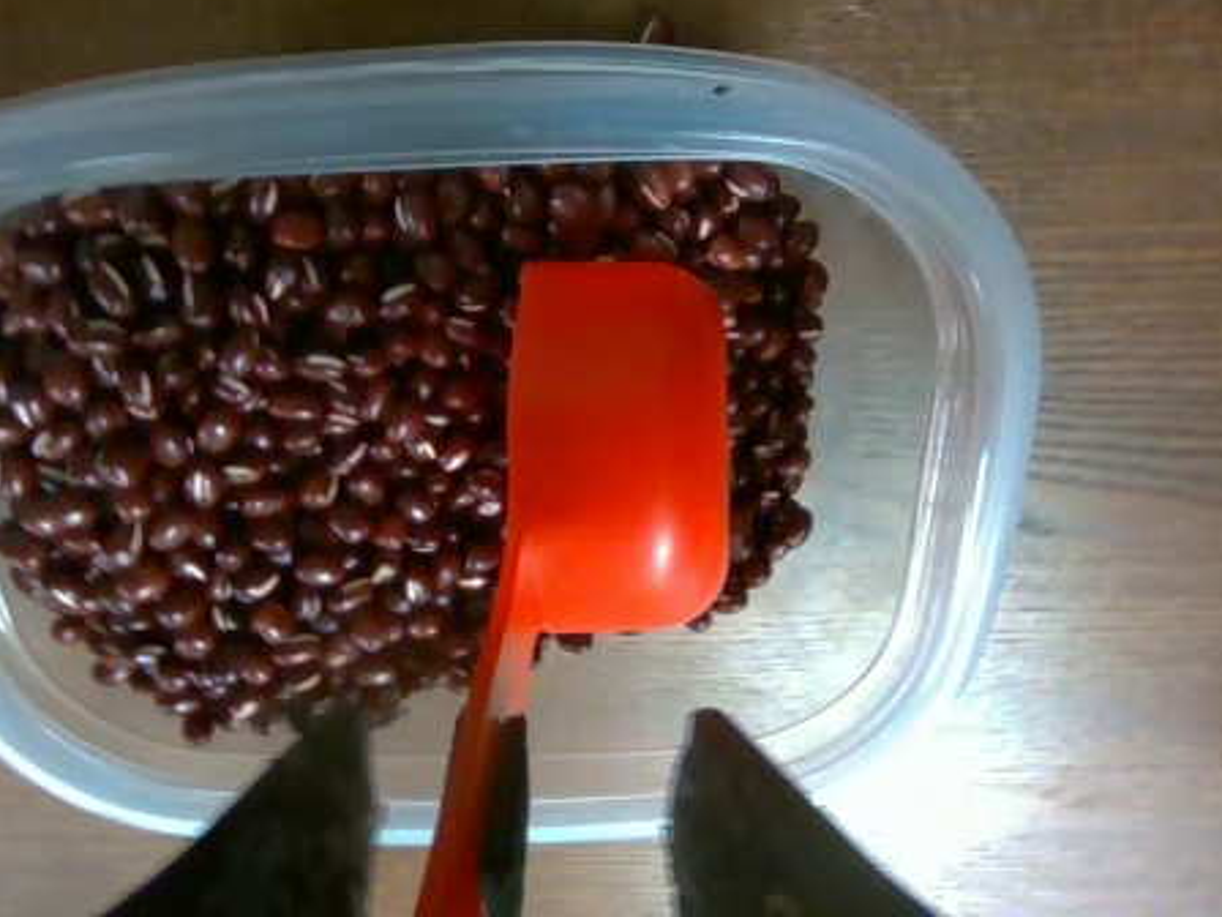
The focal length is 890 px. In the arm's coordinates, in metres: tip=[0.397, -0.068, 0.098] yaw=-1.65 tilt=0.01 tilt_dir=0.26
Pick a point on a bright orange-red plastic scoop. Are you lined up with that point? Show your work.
Bright orange-red plastic scoop: pixel (617, 440)
Where the gripper would land: (536, 610)
Offset right in the image ≈ 0.010 m
Offset up in the image ≈ 0.021 m
Image right, in the arm's axes = (cos(yaw), sin(yaw)) = (cos(-1.65), sin(-1.65)) = (-0.079, -0.997)
Image up, in the arm's axes = (-sin(yaw), cos(yaw)) = (0.997, -0.079)
Move = offset right × image right + offset up × image up = 0.010 × (-0.079, -0.997) + 0.021 × (0.997, -0.079) = (0.020, -0.012) m
New position = tip + move = (0.397, -0.068) + (0.020, -0.012) = (0.417, -0.080) m
Length of the move = √(0.020² + (-0.012)²) = 0.023 m
Lined up (within 0.02 m)? 0.023 ≥ 0.02, so no
